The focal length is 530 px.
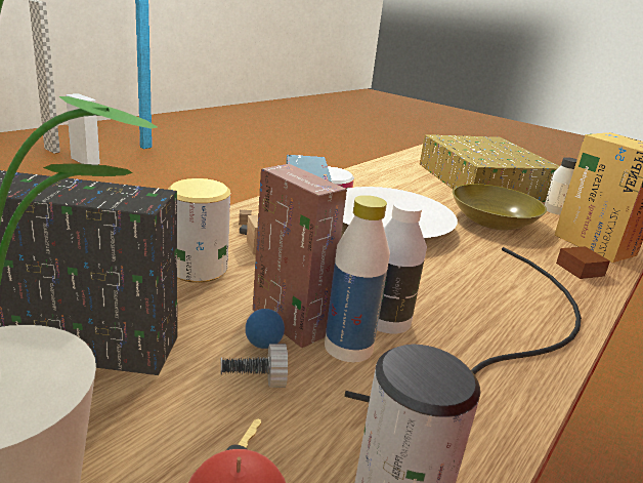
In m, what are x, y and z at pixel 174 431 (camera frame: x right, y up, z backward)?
(-0.119, -0.153, -0.433)

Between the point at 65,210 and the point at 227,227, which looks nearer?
the point at 65,210

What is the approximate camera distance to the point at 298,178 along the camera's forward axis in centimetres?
51.2

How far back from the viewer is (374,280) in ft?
1.642

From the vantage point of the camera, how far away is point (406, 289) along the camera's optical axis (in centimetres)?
56.8

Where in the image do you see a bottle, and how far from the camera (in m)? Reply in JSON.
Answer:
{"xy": [402, 268], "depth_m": 0.555}

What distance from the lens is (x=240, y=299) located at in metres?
0.618

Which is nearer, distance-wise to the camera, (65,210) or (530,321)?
(65,210)

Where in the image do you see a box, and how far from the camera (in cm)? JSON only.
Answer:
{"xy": [297, 248], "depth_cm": 51.6}

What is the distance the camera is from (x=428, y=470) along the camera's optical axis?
33.3 cm

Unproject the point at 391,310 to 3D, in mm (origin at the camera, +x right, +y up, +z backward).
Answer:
(75, -73, -577)

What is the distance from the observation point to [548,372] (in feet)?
1.834

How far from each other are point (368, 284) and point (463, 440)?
19.0 cm

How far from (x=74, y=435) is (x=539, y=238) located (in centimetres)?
76.4

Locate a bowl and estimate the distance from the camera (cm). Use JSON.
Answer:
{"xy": [498, 204], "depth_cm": 96.9}

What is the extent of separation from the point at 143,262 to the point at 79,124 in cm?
252.4

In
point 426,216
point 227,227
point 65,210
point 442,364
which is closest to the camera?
point 442,364

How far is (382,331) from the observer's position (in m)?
0.591

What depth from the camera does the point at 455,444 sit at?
1.081 feet

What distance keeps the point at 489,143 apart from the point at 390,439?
3.100 ft

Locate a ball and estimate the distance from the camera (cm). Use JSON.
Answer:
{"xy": [264, 328], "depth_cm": 51.9}
